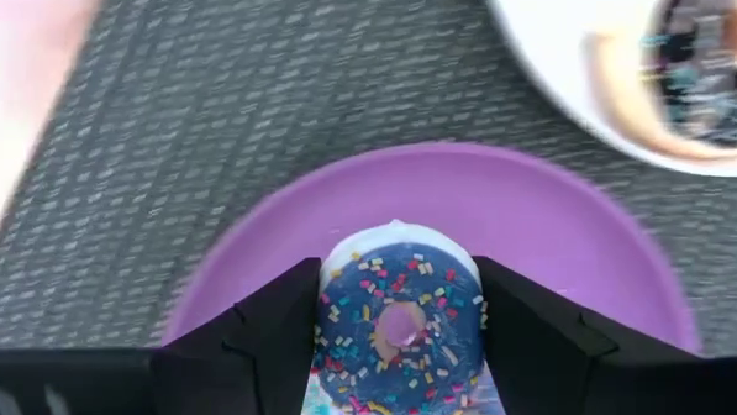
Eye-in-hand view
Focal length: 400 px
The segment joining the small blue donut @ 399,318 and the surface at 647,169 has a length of 13.6cm.
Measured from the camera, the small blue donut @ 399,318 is 8.9cm away.
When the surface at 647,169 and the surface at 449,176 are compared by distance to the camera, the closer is the surface at 449,176.
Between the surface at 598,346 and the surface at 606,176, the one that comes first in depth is the surface at 598,346.
